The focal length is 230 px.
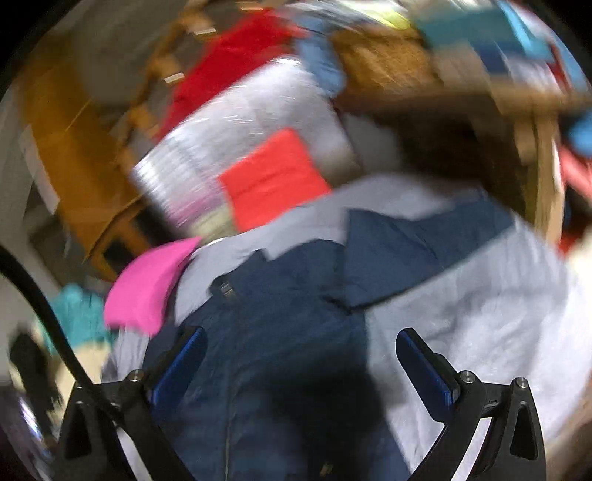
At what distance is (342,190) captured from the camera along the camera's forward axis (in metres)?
0.73

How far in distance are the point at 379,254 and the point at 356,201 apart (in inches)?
14.01

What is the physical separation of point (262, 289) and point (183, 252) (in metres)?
0.42

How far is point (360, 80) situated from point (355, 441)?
2.452ft

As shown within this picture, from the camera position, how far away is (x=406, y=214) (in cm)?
44.9

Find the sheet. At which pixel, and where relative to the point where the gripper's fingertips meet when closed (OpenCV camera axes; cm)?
(481,318), offset (22.2, 3.6, 7.8)

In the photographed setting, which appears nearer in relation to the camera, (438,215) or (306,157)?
(438,215)

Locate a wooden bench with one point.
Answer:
(481,96)

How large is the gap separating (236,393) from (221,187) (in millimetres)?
940

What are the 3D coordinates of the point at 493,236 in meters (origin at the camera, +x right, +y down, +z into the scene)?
(0.322, -0.039, 0.277)

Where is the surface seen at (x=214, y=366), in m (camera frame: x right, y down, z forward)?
(-0.159, 0.199, 0.371)

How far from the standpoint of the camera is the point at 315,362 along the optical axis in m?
0.28

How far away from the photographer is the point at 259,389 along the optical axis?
283mm

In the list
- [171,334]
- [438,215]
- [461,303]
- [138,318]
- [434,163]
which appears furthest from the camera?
[434,163]

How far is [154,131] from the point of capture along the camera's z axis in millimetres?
844

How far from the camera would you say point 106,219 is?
2.585ft

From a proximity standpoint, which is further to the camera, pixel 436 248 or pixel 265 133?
pixel 265 133

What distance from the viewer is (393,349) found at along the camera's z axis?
9.96 inches

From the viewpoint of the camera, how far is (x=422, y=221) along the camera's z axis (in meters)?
0.36
